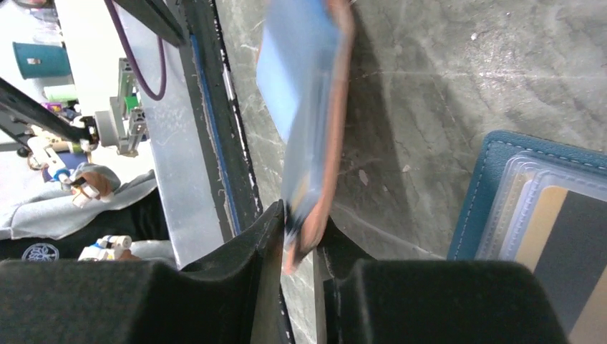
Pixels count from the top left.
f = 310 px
The distance from the camera to the spot at [332, 55] comes out to fifteen centimetres.
The depth at the spot at [537, 117] is ten centimetres.
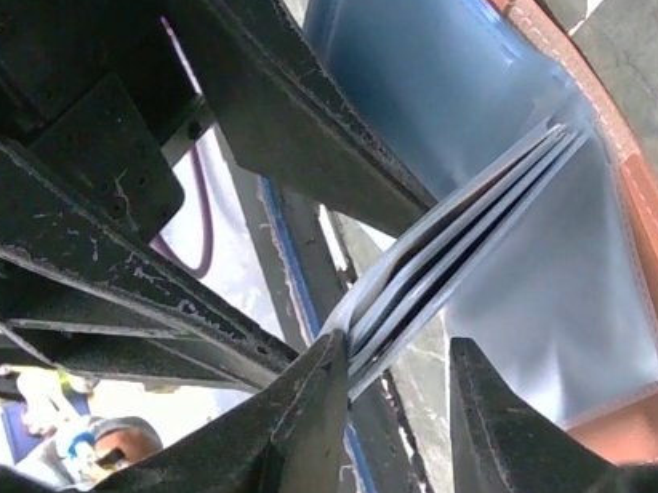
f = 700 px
The distance from the camera to the spot at [13, 221] comes out to fourteen centimetres.
The depth at the spot at [194, 237] is sixty-one centimetres.
